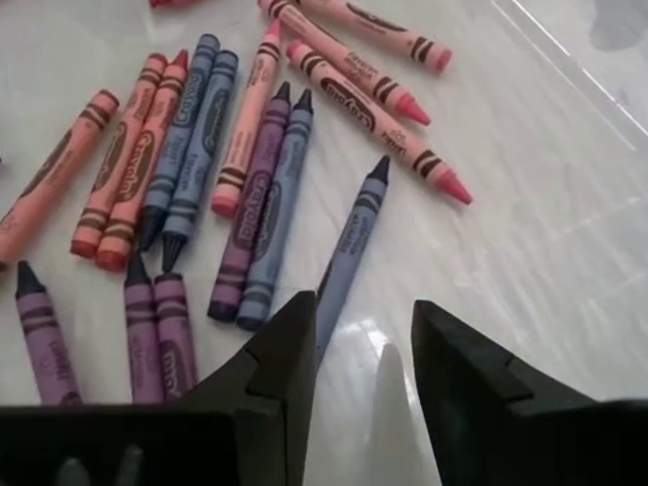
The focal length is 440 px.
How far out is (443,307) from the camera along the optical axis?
13.1cm

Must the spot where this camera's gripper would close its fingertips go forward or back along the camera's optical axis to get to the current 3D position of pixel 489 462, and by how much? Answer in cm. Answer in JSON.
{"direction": "back", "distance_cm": 4.0}

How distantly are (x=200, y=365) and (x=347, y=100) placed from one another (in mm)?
104

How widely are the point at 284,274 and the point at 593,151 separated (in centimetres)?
12.0

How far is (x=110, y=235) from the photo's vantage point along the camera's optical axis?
0.130 m

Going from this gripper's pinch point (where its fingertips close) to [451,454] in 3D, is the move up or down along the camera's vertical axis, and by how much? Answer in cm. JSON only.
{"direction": "down", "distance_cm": 2.1}

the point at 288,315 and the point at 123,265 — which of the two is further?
the point at 123,265

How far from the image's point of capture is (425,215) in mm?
146

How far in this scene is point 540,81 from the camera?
6.90 inches

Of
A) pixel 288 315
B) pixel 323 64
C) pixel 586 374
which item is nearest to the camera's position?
pixel 288 315

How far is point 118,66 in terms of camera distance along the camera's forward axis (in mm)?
177

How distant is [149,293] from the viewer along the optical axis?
0.125 m

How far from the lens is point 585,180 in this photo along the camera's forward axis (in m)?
0.152

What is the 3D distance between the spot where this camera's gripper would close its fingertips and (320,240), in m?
0.039

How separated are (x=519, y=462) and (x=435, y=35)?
0.573ft

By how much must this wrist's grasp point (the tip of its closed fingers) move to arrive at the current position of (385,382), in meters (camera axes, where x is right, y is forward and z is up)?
(0.008, 0.012, -0.020)

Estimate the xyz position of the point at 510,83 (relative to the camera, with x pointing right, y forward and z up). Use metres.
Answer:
(0.074, 0.174, 0.064)

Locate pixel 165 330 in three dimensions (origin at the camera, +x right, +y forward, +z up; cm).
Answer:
(-4.4, 12.0, -2.4)

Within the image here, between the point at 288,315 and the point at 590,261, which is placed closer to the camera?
the point at 288,315

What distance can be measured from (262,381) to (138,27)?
18.4cm

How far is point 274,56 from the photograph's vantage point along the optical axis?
171 mm

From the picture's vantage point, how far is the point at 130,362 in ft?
0.389

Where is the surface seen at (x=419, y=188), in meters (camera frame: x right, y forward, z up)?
(0.032, 0.151, 0.019)

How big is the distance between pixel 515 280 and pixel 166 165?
11.6cm

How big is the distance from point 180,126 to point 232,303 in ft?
0.223

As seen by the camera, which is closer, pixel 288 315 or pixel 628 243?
pixel 288 315

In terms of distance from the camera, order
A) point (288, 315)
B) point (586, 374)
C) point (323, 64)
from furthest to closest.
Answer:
point (323, 64) > point (586, 374) > point (288, 315)
